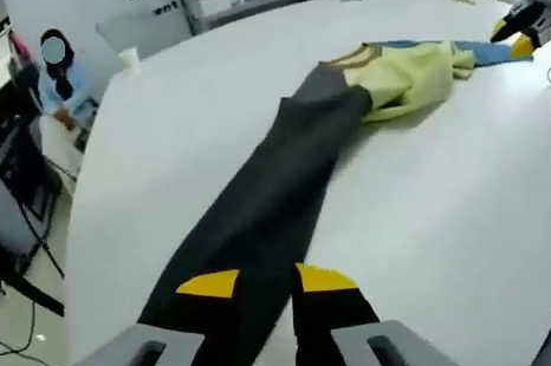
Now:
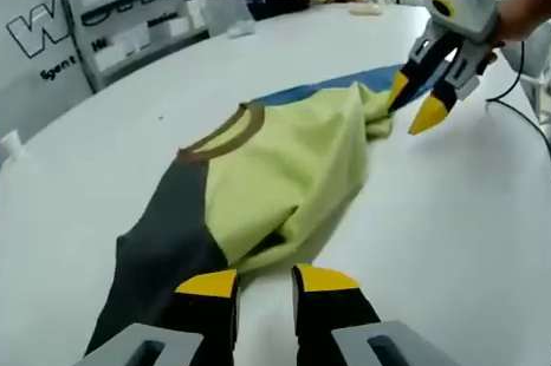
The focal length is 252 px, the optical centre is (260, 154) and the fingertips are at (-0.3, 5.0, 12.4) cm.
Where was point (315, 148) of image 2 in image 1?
[420, 67]
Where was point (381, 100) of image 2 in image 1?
[466, 55]
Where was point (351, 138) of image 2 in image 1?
[443, 68]
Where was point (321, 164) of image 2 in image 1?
[423, 73]
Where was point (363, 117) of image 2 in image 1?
[452, 62]
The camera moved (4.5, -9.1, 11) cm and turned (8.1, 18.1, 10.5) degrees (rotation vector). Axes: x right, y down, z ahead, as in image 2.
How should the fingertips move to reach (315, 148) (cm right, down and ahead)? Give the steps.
In image 1: (420, 67)
Lens distortion: too large to triangulate
Depth ~ 20.1 cm
Right of the camera = (x - centre x) * depth / focal length = (315 - 260) * 20.1 / 252 = 4.4 cm
Down from the camera = (y - centre y) * depth / focal length = (148 - 154) * 20.1 / 252 = -0.5 cm
From the fingertips = (right, down, depth) - fingertips = (4.4, -0.5, 20.1) - (-0.3, 5.0, 12.4) = (4.7, -5.5, 7.7) cm
Between the fingers? no
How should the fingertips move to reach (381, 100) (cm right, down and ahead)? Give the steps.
In image 1: (466, 55)
Lens distortion: too large to triangulate
Depth ~ 27.2 cm
Right of the camera ~ 14.5 cm
Down from the camera ~ -6.4 cm
From the fingertips = (right, down, depth) - fingertips = (14.5, -6.4, 27.2) - (-0.3, 5.0, 12.4) = (14.8, -11.4, 14.8) cm
Between the fingers? no
